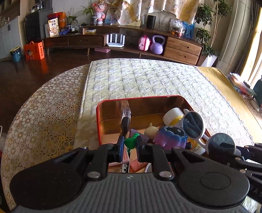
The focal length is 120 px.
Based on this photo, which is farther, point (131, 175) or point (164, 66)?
point (164, 66)

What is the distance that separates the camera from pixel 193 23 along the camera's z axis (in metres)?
1.277

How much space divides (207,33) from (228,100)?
59.20 inches

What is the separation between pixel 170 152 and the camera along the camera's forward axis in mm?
90

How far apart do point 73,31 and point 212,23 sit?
2.067 metres

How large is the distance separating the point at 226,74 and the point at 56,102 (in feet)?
6.550

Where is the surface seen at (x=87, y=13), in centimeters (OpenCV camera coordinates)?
(-63.4, -144.0, 135.0)

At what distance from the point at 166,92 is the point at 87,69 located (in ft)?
0.931

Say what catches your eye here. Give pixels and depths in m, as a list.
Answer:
- sunglasses (193, 123): 0.164 m
- red tin box (140, 98): 0.227 m
- gold-circle cloth (40, 115): 0.249 m
- purple toy (170, 138): 0.165 m

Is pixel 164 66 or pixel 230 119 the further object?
pixel 164 66

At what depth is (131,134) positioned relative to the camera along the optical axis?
21.2 cm

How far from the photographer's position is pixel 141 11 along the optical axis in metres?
1.267

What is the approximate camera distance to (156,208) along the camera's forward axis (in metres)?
0.038

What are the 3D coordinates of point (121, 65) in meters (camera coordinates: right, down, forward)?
(-0.030, -0.160, 0.425)

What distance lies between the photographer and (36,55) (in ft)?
4.867

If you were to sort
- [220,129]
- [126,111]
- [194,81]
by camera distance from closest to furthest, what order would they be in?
[126,111] < [220,129] < [194,81]

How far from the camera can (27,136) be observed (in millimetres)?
200

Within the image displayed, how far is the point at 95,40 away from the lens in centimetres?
146.2
